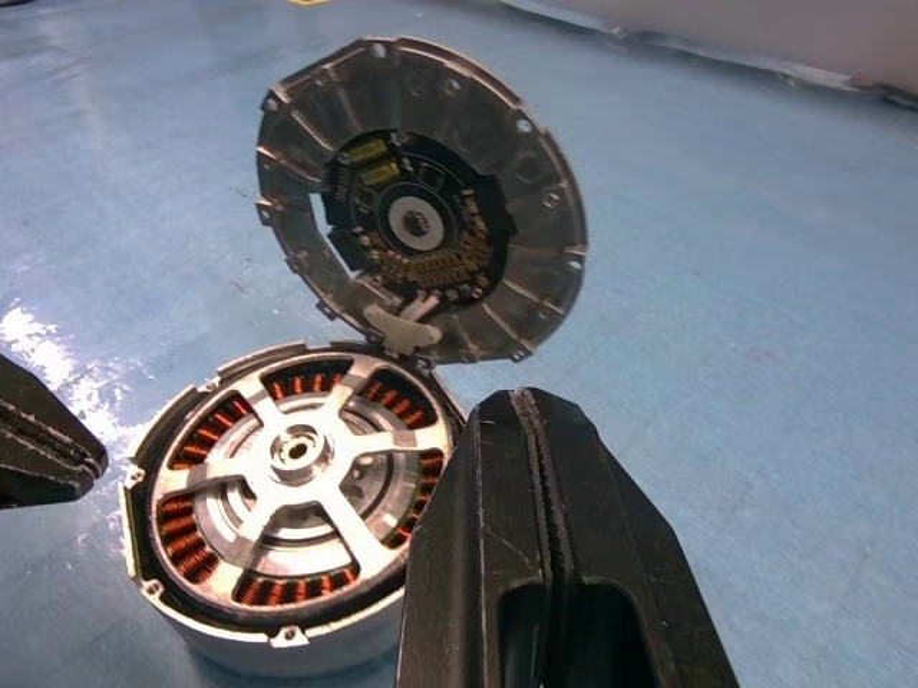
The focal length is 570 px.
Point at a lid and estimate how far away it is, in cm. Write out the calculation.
Position in the image: (451, 254)
Opposite edges: (329, 56), (519, 358)
Size in pixels = √((519 - 329)² + (358 - 56)²) = 357 px
Real size ≈ 9.3 cm
Distance = focal length × real size / size in pixels = 570 × 9.3 / 357 = 14.8 cm
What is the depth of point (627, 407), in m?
0.240
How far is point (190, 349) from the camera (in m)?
0.247
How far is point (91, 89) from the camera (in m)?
0.452
